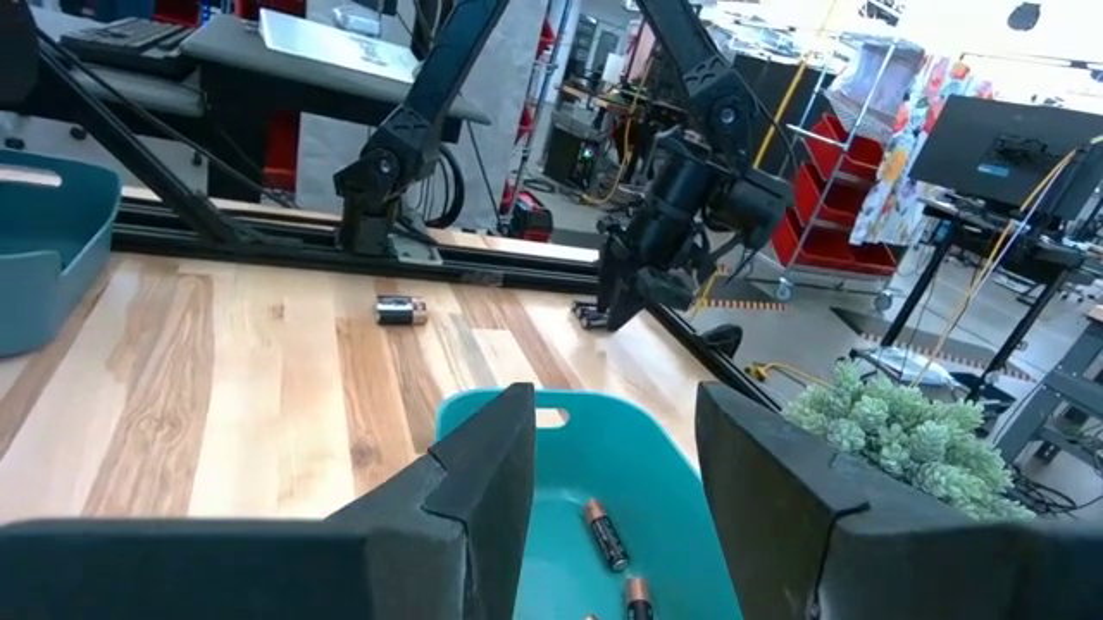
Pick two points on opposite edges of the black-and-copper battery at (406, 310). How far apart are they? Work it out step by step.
True span ~ 4.8 cm
Edge pixels: (376, 310), (426, 310)
Apparent span = 426 - 376 = 50 px
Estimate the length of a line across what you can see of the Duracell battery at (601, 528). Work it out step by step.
True span ~ 4.9 cm
Edge pixels: (588, 501), (622, 569)
Apparent span = sqrt((622 - 588)**2 + (569 - 501)**2) = 76 px
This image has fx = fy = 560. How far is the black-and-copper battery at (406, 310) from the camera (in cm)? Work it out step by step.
Distance = focal length * true span / apparent span = 560 * 4.8 / 50 = 53.8 cm
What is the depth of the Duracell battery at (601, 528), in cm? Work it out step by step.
Distance = focal length * true span / apparent span = 560 * 4.9 / 76 = 36.1 cm
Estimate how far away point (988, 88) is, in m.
3.398
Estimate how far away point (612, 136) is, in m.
4.675
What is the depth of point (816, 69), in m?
3.592
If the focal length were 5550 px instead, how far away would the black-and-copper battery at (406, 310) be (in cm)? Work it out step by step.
Distance = focal length * true span / apparent span = 5550 * 4.8 / 50 = 532.8 cm
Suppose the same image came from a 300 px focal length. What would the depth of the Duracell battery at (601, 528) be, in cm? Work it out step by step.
Distance = focal length * true span / apparent span = 300 * 4.9 / 76 = 19.3 cm
